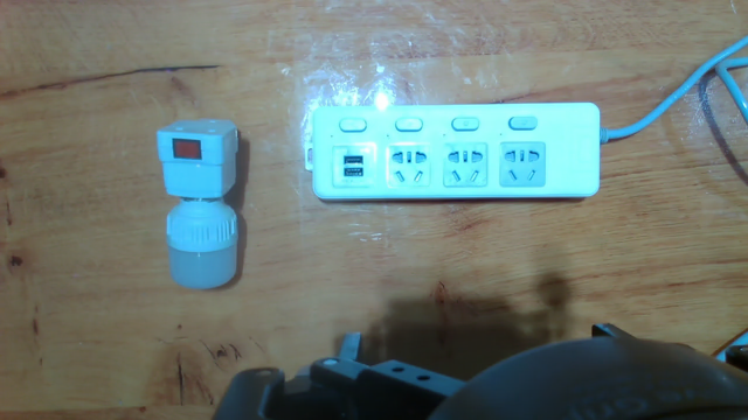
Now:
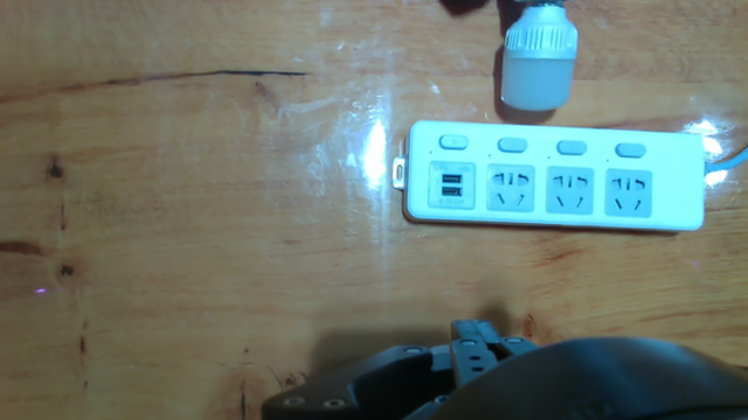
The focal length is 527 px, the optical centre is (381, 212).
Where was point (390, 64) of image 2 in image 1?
[298, 52]
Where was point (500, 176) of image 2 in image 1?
[399, 155]
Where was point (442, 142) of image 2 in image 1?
[342, 126]
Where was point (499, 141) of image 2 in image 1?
[396, 122]
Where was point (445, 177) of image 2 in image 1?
[347, 159]
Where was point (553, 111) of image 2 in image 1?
[458, 87]
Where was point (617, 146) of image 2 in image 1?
[510, 120]
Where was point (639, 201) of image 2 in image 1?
[534, 171]
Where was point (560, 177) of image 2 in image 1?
[456, 153]
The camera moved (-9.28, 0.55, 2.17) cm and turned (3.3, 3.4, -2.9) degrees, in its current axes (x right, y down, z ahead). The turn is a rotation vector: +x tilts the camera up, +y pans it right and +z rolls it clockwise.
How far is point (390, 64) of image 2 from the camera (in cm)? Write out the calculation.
Match in image 1: (298, 52)
Lens distortion: small
With the camera's turn undone = (298, 52) rotated by (-3.3, -3.4, 2.9) degrees = (275, 78)
Parallax in x = 275 - 390 = -115 px
Pixels from centre = 275 - 381 = -106 px
Depth = (focal length × move right - pixels from centre × move ahead) / parallax = (527 × (-9.28) - (-106) × 2.17) / (-115) = (-4890.56 - (-230.02)) / (-115) = -4660.54 / (-115) = 40.5 cm
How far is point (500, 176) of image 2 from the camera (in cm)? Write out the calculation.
Match in image 1: (399, 155)
Lens distortion: small
With the camera's turn undone = (399, 155) rotated by (-3.3, -3.4, 2.9) degrees = (370, 186)
Parallax in x = 370 - 500 = -130 px
Pixels from centre = 370 - 381 = -11 px
Depth = (focal length × move right - pixels from centre × move ahead) / parallax = (527 × (-9.28) - (-11) × 2.17) / (-130) = (-4890.56 - (-23.87)) / (-130) = -4866.69 / (-130) = 37.4 cm
